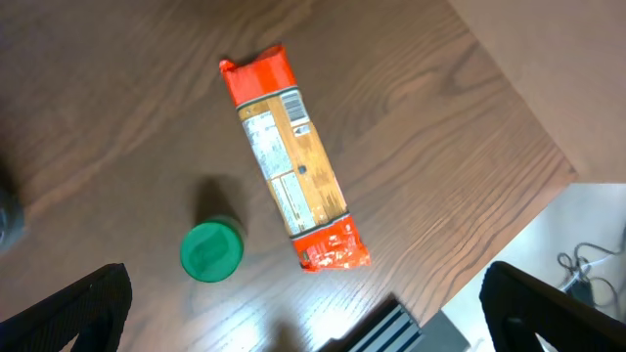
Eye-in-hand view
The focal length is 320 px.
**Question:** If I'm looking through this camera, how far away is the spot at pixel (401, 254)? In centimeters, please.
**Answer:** Depth: 45.3 cm.

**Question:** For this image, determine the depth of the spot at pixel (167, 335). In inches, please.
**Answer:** Approximately 16.2 in.

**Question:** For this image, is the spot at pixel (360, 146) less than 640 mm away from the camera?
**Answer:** Yep.

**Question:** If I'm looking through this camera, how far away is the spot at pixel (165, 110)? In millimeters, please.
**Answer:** The camera is 419 mm from the spot at pixel (165, 110).

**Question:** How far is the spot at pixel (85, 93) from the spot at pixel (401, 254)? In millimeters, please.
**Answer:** Best guess: 478 mm.

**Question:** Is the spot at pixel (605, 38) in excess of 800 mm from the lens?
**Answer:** Nope.

